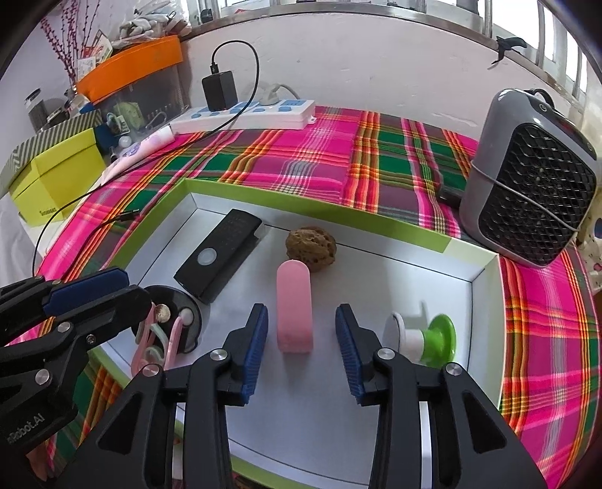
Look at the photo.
The pink holder at 293,287 doesn't move, so does the power strip have to travel farther from the camera or closer to the camera to get to it?
closer
Would the robot find the pink holder at 293,287 narrow enough for its fingers, which open to 0.04 meters?
yes
With respect to the picture, does the pink holder at 293,287 head down or up to reach the power strip?
up
